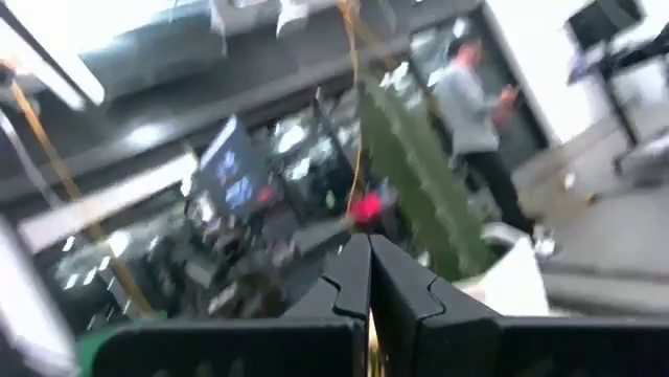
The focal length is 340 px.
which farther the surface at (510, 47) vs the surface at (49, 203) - The surface at (510, 47).
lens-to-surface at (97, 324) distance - 3.15 m.
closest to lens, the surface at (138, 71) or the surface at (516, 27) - The surface at (138, 71).
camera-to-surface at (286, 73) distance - 4.11 m.
